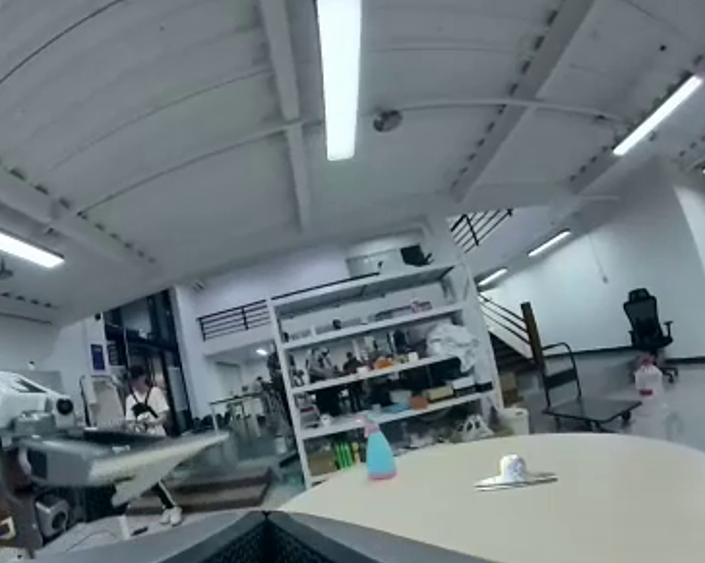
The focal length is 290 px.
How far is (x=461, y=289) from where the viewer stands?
3.046 metres

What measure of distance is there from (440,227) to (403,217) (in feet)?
1.383

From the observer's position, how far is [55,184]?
1471 mm

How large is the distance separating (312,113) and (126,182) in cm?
145.8

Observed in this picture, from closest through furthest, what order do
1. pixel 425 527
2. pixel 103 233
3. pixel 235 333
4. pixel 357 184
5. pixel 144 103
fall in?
pixel 425 527, pixel 144 103, pixel 103 233, pixel 357 184, pixel 235 333

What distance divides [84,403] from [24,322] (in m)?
1.439

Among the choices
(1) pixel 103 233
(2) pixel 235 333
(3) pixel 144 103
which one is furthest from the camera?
(2) pixel 235 333

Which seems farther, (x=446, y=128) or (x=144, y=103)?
(x=446, y=128)

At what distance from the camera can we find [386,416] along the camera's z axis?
2.639 metres

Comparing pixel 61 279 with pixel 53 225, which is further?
pixel 61 279

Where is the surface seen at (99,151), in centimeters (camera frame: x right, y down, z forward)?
(-158.9, -100.0, 150.4)

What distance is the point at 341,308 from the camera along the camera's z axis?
3072 mm

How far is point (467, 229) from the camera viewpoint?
633.9 centimetres

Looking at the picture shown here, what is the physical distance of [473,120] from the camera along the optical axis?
2545 millimetres

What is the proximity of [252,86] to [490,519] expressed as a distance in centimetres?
221.9

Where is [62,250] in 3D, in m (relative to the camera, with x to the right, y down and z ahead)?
(-2.726, -0.495, 2.024)

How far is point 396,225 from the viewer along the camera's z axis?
357.8cm

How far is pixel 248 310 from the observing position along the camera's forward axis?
4.200 metres

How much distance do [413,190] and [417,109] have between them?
48.27 inches

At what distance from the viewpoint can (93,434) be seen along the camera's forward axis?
17.3 cm

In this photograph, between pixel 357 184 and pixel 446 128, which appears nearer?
pixel 446 128

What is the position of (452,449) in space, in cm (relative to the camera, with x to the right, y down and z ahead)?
(36.8, 54.5, 90.3)

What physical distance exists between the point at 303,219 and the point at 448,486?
283.1cm
